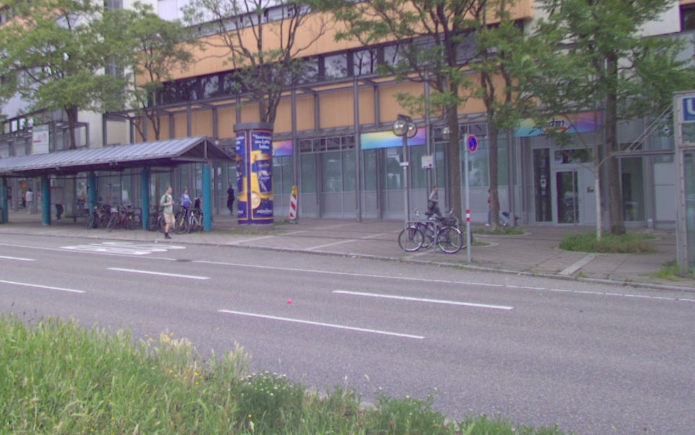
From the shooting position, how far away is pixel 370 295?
1114 cm

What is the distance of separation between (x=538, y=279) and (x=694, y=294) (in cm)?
275

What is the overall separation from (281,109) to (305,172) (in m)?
3.59

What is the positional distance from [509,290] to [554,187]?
17.4 m

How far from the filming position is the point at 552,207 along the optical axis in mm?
33545

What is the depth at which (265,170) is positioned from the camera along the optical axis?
25016 mm

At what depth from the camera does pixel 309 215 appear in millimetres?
34094

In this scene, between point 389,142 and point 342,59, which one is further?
point 342,59

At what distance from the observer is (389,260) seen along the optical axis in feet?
56.3

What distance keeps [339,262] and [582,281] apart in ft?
19.1

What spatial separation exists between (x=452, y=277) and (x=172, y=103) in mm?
31714

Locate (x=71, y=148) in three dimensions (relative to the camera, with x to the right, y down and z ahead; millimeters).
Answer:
(-15481, -3746, 34961)

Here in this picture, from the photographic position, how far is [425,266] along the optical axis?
641 inches

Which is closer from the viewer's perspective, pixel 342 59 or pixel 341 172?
pixel 341 172

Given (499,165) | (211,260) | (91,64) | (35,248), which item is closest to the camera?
(211,260)

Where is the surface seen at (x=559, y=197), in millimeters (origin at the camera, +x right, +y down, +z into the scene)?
(8656, -870, 28718)

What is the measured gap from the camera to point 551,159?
103 feet

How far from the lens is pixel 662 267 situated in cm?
1520

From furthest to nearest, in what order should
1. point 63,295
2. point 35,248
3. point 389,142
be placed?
point 389,142 → point 35,248 → point 63,295

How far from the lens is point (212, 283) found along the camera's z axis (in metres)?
12.5

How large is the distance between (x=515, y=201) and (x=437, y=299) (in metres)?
16.6

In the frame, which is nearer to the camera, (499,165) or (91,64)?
(499,165)

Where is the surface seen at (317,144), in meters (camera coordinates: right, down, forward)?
(-1.56, -3.66, 33.37)
